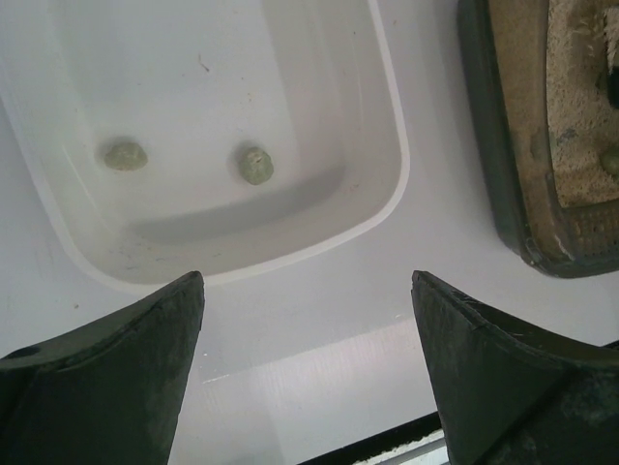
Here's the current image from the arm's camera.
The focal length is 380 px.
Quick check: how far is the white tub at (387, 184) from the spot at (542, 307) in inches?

10.8 inches

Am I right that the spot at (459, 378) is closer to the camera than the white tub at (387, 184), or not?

yes

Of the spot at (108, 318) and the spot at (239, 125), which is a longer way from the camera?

the spot at (239, 125)

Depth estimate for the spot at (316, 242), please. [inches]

11.8 inches

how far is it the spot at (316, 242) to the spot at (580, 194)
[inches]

13.2 inches

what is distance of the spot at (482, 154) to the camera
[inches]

16.0 inches

